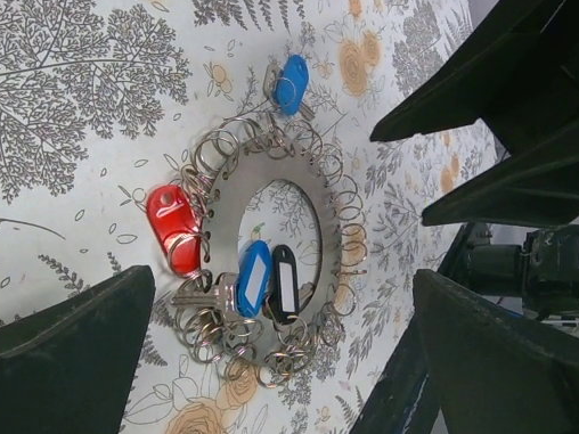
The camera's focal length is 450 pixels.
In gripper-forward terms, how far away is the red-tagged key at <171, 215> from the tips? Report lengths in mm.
Roughly 56 millimetres ahead of the tips.

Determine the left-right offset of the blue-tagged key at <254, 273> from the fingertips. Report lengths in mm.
Looks like 16 millimetres to the left.

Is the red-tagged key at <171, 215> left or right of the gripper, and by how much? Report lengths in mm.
Estimate: 53 millimetres to the left.

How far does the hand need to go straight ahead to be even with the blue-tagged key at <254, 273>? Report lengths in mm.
55 millimetres from the fingertips.

